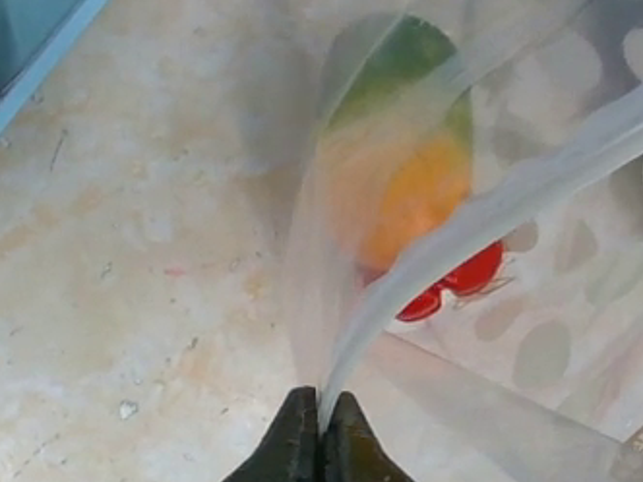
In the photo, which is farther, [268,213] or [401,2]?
[401,2]

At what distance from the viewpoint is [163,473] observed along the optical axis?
354 millimetres

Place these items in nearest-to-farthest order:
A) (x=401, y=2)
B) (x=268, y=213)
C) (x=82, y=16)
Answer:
(x=82, y=16) < (x=268, y=213) < (x=401, y=2)

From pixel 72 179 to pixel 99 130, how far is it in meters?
0.025

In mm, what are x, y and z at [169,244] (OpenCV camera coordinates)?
(-71, 2, 354)

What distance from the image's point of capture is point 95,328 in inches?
13.37

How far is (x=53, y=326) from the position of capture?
331 millimetres

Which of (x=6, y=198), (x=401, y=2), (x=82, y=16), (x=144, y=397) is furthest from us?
(x=401, y=2)

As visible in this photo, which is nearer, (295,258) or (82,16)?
(82,16)

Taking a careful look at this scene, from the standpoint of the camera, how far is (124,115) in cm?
34.5

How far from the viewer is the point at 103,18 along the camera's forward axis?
34.0 cm

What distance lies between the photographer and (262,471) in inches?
3.93

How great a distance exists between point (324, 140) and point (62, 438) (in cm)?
19.0

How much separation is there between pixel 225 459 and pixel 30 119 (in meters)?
0.182

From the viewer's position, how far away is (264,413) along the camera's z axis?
377 mm

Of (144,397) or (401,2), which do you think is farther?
(401,2)

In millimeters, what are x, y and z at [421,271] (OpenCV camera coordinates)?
(19, 6, 144)

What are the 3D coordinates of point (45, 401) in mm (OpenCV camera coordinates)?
(-123, 71, 330)

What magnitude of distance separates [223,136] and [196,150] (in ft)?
0.049

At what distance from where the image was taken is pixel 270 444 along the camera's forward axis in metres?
0.112

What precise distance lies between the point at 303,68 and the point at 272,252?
0.302 ft

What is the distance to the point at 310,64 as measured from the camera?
1.263ft
